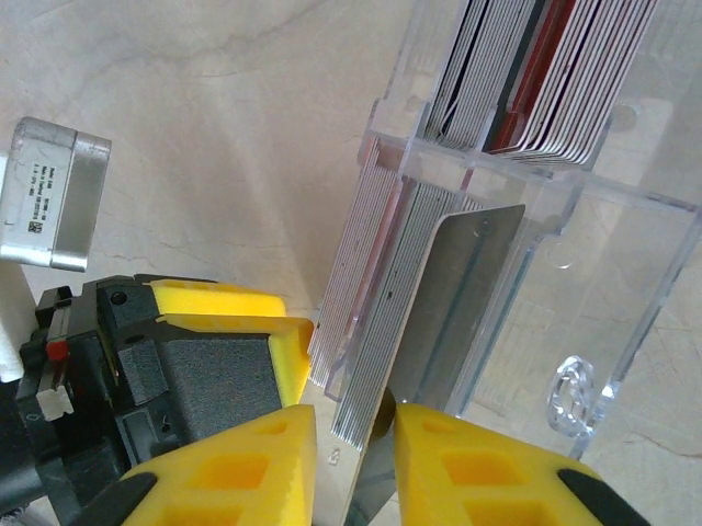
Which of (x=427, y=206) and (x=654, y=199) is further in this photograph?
(x=654, y=199)

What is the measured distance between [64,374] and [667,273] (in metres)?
0.210

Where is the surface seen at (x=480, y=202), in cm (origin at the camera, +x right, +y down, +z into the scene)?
(3.7, -1.7, 11.9)

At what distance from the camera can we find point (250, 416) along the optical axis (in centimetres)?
14.9

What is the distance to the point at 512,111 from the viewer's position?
0.104 meters

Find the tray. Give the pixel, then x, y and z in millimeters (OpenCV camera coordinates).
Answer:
(614,275), at (106, 4, 169)

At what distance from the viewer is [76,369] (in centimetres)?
13.1

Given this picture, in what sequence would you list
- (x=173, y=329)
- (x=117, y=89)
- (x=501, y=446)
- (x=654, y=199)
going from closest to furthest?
(x=501, y=446) < (x=173, y=329) < (x=654, y=199) < (x=117, y=89)

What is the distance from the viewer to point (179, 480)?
0.062m

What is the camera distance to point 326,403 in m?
0.226

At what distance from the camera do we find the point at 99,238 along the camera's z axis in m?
0.278

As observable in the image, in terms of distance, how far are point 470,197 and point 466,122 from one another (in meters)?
0.020

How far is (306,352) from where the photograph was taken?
171 millimetres

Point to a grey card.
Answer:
(466,297)

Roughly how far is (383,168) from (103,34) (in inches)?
8.67

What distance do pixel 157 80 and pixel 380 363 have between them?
0.700 feet

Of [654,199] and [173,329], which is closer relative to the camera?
[173,329]

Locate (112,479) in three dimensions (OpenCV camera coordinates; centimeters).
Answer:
(-6.8, 6.3, 12.4)

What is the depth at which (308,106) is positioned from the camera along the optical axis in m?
0.211
